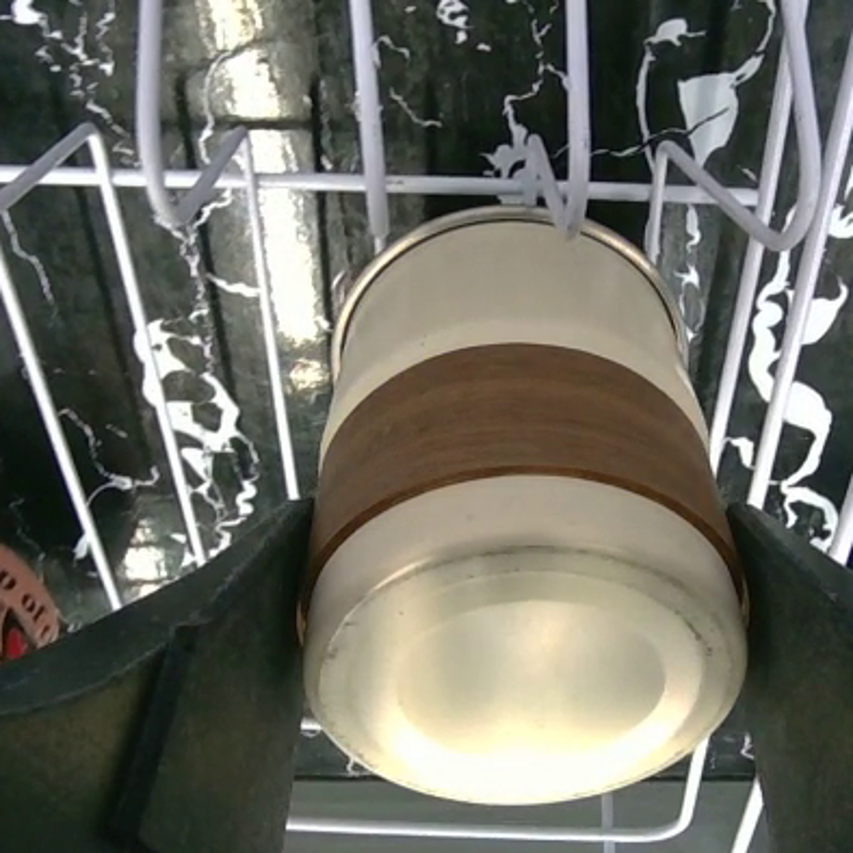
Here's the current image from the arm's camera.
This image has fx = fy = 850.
How much length does the cream cup have, in centimetres? A rough figure will do. Tell me briefly.
Answer:
11 cm or so.
What does the cream cup measure across, in centimetres? A rough figure will do. Tell me briefly.
Answer:
Looks like 6 cm.
